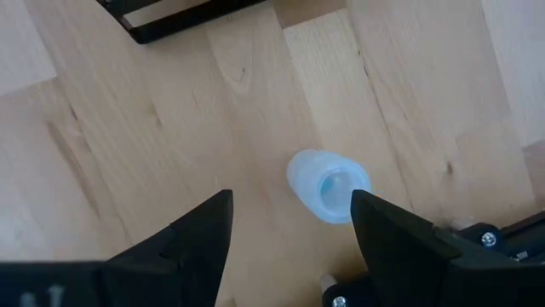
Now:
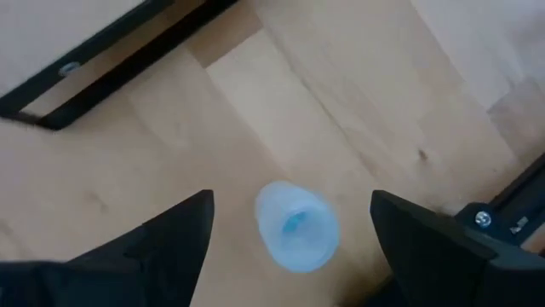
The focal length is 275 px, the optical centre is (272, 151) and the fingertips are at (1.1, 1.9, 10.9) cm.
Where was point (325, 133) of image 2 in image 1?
[370, 122]
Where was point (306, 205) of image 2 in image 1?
[347, 167]
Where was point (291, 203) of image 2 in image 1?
[334, 163]
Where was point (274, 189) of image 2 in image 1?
[310, 156]
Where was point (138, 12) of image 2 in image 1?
out of view
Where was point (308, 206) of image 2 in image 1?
[348, 168]
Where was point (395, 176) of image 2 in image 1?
[420, 181]
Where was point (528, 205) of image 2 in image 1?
[531, 243]
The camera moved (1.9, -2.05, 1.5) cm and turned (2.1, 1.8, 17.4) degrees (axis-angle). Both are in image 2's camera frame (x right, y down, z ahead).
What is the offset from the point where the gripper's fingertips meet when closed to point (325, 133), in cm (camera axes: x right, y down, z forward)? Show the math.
Same point in image 1: (370, 122)
Lens distortion: small
With the camera's turn undone = (370, 122) rotated by (-2.1, -1.8, -17.4) degrees = (349, 106)
Shift in y = 106 - 133 = -27 px
Pixels from centre = 106 - 151 = -45 px
Depth = (focal length * move down - pixels from centre * move ahead) / shift = (275 * (-2.05) - (-45) * 1.5) / (-27) = (-563.75 - (-67.5)) / (-27) = -496.25 / (-27) = 18.4 cm
Right of the camera = (x - centre x) * depth / focal length = (325 - 272) * 18.4 / 275 = 3.5 cm
Down from the camera = (y - centre y) * depth / focal length = (133 - 151) * 18.4 / 275 = -1.2 cm
From the fingertips = (right, down, depth) - fingertips = (3.5, -1.2, 18.4) - (1.1, 1.9, 10.9) = (2.4, -3.1, 7.5) cm
Is that point where the fingertips would close? no
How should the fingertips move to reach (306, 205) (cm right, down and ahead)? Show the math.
Same point in image 1: (347, 167)
Lens distortion: small
With the camera's turn undone = (347, 167) rotated by (-2.1, -1.8, -17.4) degrees = (341, 155)
Shift in y = 155 - 205 = -50 px
Pixels from centre = 155 - 151 = 4 px
Depth = (focal length * move down - pixels from centre * move ahead) / shift = (275 * (-2.05) - 4 * 1.5) / (-50) = (-563.75 - 6) / (-50) = -569.75 / (-50) = 11.4 cm
Right of the camera = (x - centre x) * depth / focal length = (306 - 272) * 11.4 / 275 = 1.4 cm
Down from the camera = (y - centre y) * depth / focal length = (205 - 151) * 11.4 / 275 = 2.2 cm
From the fingertips = (right, down, depth) - fingertips = (1.4, 2.2, 11.4) - (1.1, 1.9, 10.9) = (0.3, 0.3, 0.5) cm
Is that point where the fingertips would close? yes
